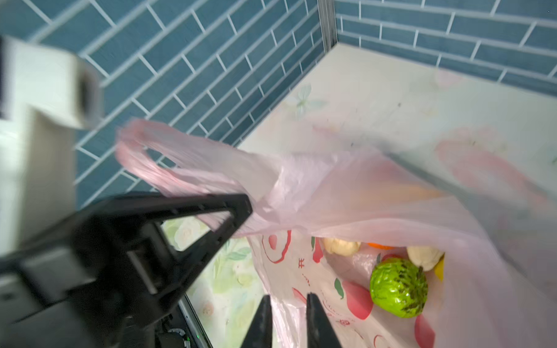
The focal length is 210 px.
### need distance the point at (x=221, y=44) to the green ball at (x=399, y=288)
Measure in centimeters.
54.1 cm

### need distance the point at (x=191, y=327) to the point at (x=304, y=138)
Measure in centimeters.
43.4 cm

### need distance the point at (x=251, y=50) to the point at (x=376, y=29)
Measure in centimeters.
33.4 cm

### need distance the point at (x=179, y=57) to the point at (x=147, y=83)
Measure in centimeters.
7.9 cm

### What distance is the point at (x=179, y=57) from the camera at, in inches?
17.3 in

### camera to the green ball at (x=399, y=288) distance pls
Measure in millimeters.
253 mm

